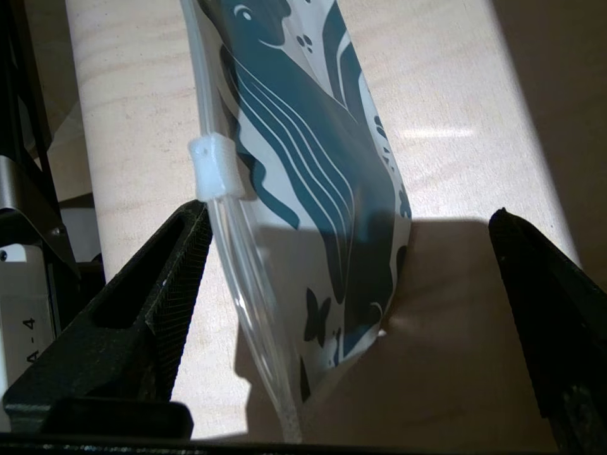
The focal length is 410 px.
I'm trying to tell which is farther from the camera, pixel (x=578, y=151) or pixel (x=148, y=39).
pixel (x=148, y=39)
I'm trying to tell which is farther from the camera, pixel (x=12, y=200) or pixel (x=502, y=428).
pixel (x=12, y=200)
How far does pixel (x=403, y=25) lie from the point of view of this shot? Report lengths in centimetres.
17.0 cm
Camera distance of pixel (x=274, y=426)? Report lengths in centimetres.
16.3 cm
